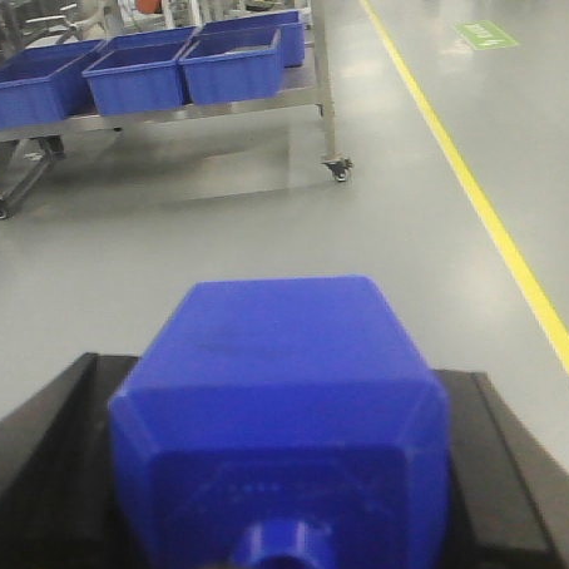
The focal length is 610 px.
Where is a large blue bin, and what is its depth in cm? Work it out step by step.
Pixel: (280, 419)
Endpoints: (113, 439), (446, 439)
Apparent span = 446 − 113 = 333 px
Actual span ≈ 4.3 cm
Depth = focal length × actual span ÷ apparent span = 610 × 4.3 ÷ 333 = 7.9 cm
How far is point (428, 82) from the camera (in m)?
3.201
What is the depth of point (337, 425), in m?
0.076
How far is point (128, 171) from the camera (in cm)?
278.6
